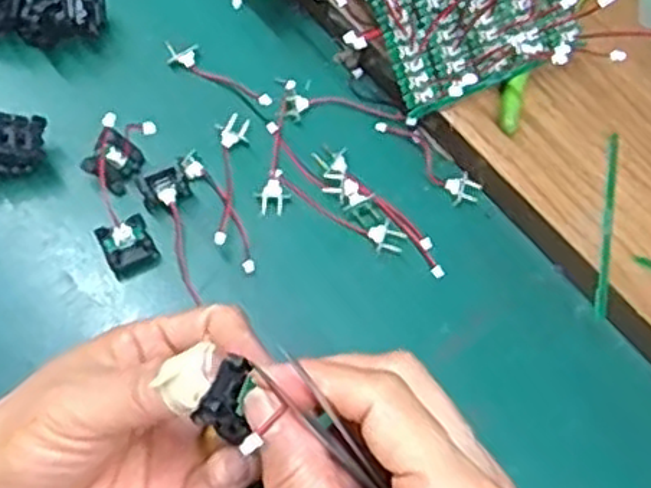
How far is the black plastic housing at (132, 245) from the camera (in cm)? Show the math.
Endpoints: (102, 226), (126, 279)
Real size ≈ 2.5 cm
Size in pixels = √((126 − 102)² + (279 − 226)²) = 58 px
Focal length ≈ 860 px
Distance from the camera = focal length × real size ÷ size in pixels = 860 × 2.5 ÷ 58 = 37.1 cm
